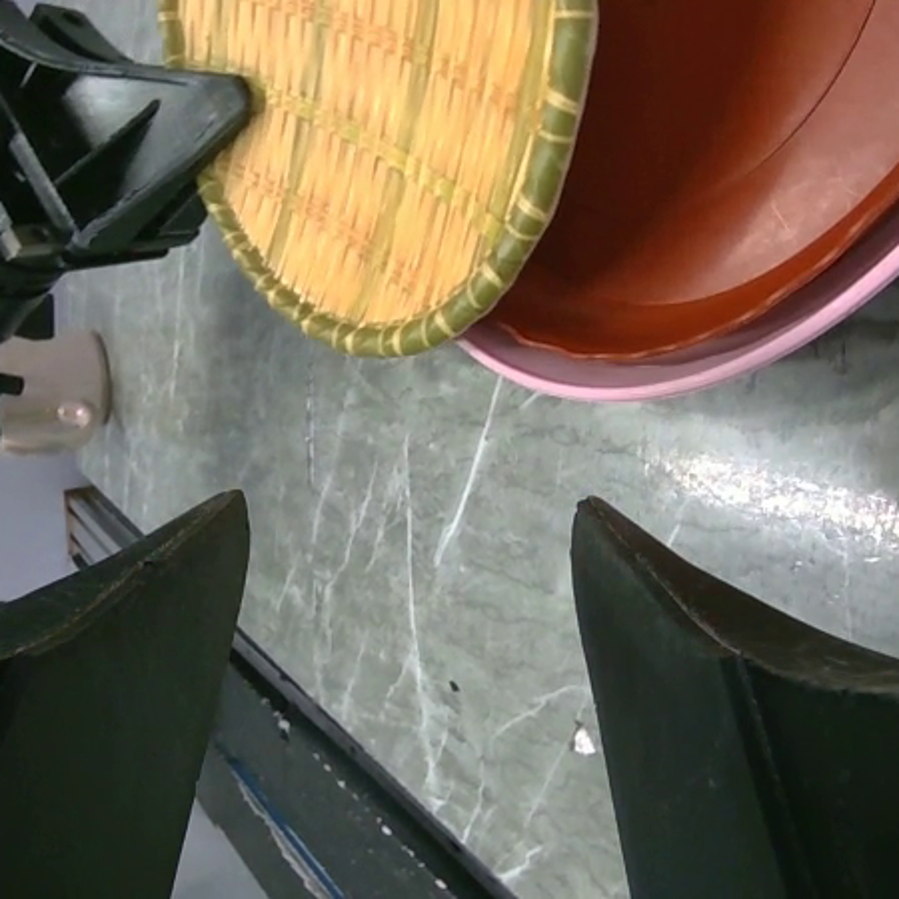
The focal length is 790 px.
Starting from the centre of the picture, which direction leads away from the pink plate located at <678, 382>, left or right? -> left
Sliding the camera sideways to centre the pink plate located at <678, 382>, which way should it move, left or right? -> right
